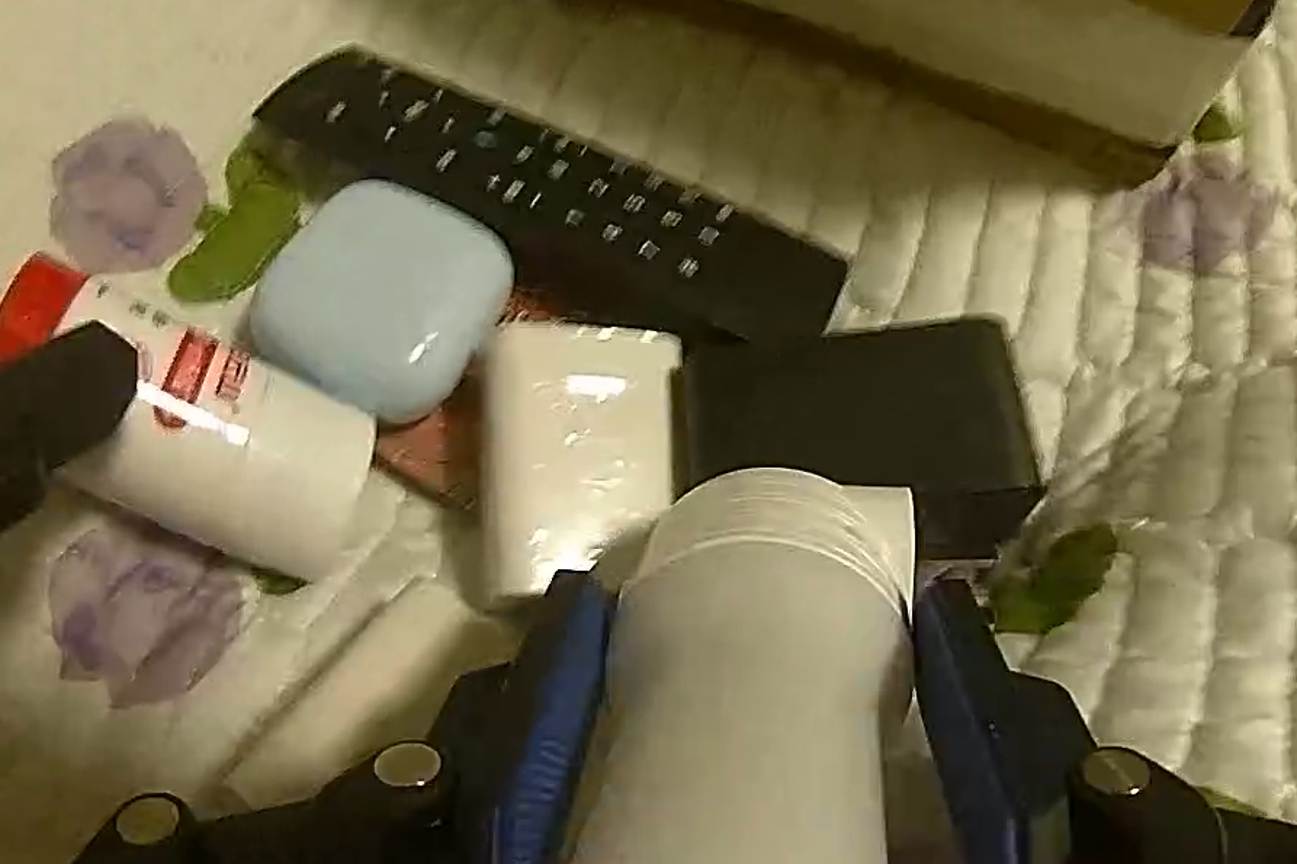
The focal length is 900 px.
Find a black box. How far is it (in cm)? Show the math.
Pixel: (856, 421)
Edges: (676, 469), (1029, 430)
Size in pixels = sqrt((1029 - 676)^2 + (469 - 430)^2) = 355 px
Physical size: about 6.6 cm
Distance = focal length * physical size / size in pixels = 900 * 6.6 / 355 = 16.7 cm
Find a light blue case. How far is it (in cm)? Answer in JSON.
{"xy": [376, 320], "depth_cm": 16.4}
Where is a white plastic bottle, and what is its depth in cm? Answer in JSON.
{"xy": [747, 799], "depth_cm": 7.6}
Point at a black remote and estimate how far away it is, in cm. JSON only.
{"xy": [546, 190], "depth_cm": 19.7}
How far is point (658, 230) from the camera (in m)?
0.20
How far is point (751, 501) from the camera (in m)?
0.12
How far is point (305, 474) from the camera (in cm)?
14.0
